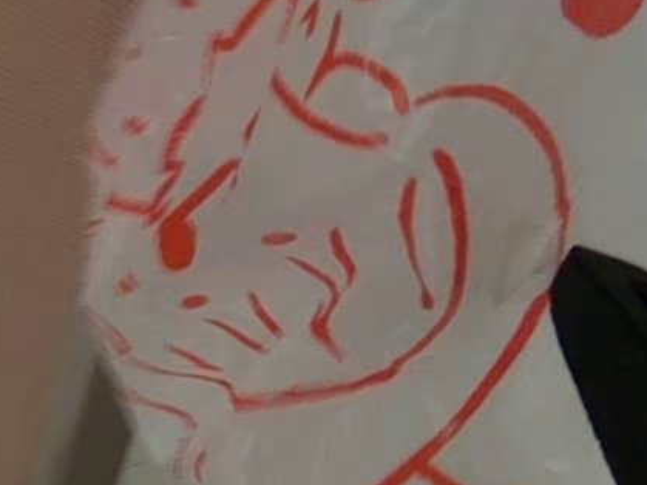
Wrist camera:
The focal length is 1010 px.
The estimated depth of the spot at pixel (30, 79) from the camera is 24.1 cm.
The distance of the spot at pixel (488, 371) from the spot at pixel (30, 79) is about 14.8 cm.
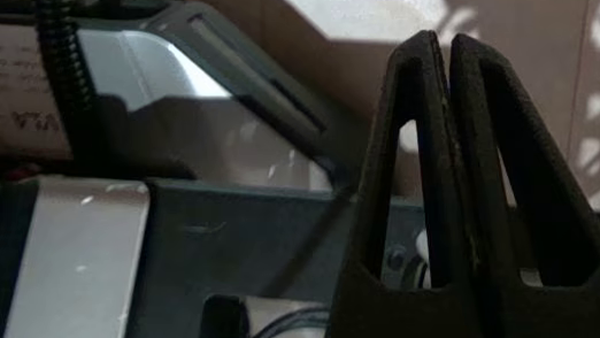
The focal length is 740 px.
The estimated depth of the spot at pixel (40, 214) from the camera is 32.9 cm.
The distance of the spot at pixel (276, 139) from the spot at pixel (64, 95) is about 14.0 cm.
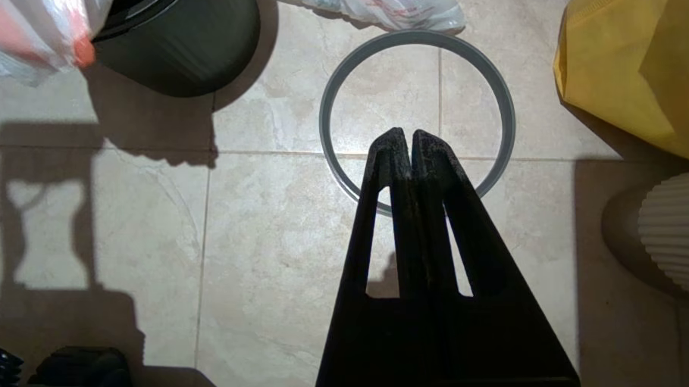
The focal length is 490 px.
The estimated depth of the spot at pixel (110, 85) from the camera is 67.1 cm.
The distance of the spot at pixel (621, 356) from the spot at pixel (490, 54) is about 42.3 cm.
